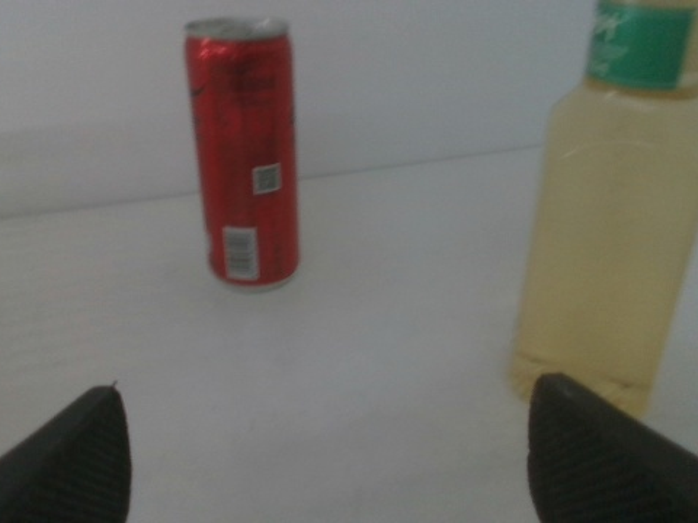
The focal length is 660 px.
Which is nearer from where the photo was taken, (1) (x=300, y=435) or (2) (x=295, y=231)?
(1) (x=300, y=435)

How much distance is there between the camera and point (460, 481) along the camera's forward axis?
279mm

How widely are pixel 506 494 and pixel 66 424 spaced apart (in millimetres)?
219

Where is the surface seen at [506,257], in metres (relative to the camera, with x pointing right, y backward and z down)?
(0.103, -0.438, -0.002)

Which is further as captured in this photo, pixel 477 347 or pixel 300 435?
pixel 477 347

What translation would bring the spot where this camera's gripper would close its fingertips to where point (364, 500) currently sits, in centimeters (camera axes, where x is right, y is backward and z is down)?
(0.9, -15.1, 6.8)

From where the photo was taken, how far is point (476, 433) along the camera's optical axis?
0.993 feet

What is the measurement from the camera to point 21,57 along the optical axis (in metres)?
0.44

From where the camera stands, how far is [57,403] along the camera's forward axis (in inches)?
12.30

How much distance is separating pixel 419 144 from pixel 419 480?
0.35 metres

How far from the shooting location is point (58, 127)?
468 mm

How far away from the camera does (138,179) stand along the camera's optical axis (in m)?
0.51

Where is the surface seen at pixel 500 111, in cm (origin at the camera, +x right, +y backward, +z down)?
(13.0, -57.6, -12.9)

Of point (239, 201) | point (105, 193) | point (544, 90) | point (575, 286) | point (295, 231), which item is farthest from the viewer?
point (544, 90)

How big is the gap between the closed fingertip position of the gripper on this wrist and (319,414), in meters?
0.20

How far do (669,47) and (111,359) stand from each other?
287mm

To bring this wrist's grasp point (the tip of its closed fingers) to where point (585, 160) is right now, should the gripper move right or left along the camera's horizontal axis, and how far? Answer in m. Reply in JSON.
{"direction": "right", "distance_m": 0.092}

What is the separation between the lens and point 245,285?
0.39 meters

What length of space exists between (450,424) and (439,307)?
0.311ft

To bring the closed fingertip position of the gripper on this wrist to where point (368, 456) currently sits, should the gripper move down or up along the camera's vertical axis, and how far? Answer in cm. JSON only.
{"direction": "down", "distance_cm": 5.6}

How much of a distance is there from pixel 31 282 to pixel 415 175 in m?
0.31

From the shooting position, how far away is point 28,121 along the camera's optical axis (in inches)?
18.08

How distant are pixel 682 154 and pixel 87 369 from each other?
0.936ft

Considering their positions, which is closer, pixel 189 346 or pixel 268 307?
pixel 189 346

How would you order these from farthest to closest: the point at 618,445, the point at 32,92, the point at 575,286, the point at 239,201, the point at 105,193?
the point at 105,193, the point at 32,92, the point at 239,201, the point at 575,286, the point at 618,445

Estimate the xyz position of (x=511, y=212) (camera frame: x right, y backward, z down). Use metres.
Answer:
(0.119, -0.494, -0.036)

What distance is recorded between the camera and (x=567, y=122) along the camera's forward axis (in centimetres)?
25.7
